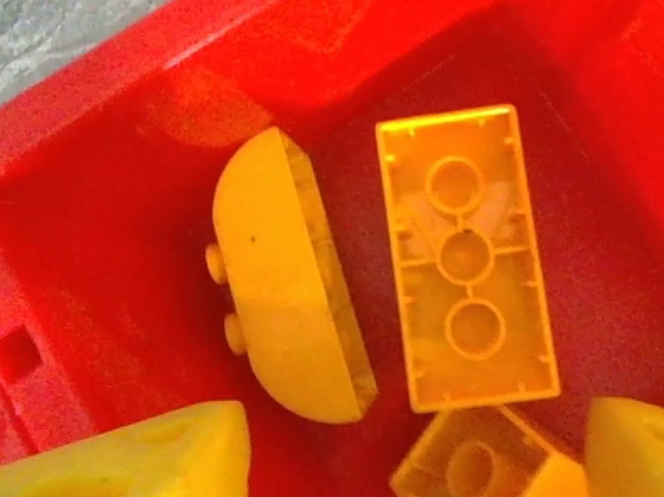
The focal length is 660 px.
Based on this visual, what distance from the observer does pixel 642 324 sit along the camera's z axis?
153mm

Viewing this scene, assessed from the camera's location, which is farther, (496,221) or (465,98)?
(465,98)

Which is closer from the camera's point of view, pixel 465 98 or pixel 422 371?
pixel 422 371

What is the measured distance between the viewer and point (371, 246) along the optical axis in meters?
0.167

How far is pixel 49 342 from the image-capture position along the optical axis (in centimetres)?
10.2

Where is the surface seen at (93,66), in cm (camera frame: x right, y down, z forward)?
(-3.6, -2.8, 10.3)

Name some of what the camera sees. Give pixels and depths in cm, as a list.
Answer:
- long orange lego (464, 265): 12.8 cm

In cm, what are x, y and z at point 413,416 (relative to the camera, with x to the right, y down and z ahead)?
(2.0, 4.0, 16.2)

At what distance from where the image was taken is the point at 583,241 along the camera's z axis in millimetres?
156

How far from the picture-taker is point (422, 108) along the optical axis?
0.542 feet

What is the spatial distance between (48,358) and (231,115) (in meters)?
0.053

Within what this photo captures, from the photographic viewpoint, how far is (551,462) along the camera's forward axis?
128 mm

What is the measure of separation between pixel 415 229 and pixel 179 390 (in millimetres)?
53

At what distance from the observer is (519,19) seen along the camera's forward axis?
149 millimetres

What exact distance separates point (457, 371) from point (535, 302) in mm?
20

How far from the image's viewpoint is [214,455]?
8.5 cm

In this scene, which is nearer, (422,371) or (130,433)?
(130,433)

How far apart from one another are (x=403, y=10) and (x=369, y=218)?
0.186 ft
